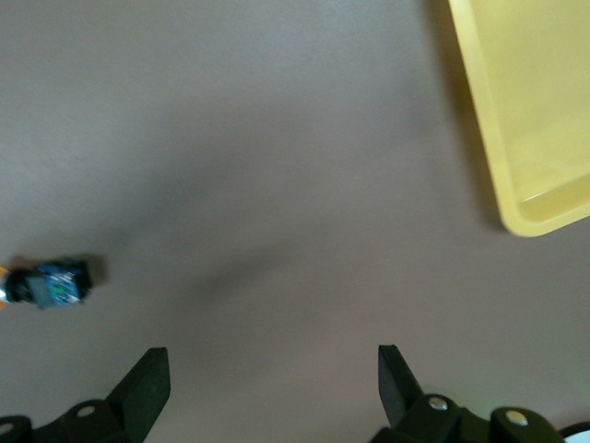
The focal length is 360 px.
The distance between the lens and the yellow tray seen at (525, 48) is two hundred ninety-five millimetres.
Centering the claw on the yellow tray means moving it two hundred four millimetres right and one hundred eighty-nine millimetres up.
